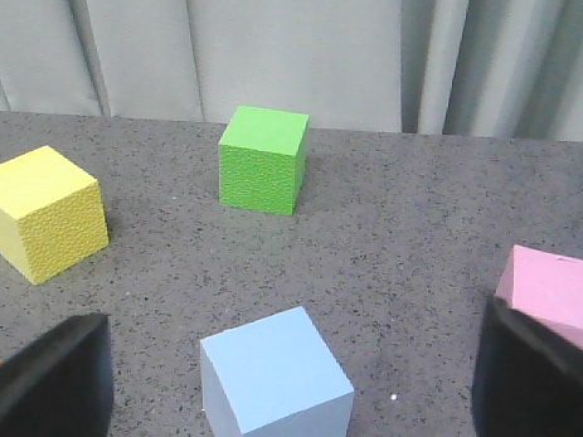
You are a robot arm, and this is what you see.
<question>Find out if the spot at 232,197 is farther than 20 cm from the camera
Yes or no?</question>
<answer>yes</answer>
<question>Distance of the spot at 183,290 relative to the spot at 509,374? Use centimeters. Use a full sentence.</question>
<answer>Measured point to point, the spot at 509,374 and the spot at 183,290 are 35.2 cm apart.</answer>
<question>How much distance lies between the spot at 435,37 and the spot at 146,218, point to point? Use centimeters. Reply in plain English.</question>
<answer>Straight-line distance, the spot at 435,37 to the spot at 146,218: 30.2 cm.</answer>
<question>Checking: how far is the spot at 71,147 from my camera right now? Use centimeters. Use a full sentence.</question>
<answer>The distance between the lens and the spot at 71,147 is 55.5 cm.</answer>
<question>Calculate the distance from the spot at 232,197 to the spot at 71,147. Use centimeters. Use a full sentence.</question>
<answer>The spot at 232,197 and the spot at 71,147 are 16.7 cm apart.</answer>
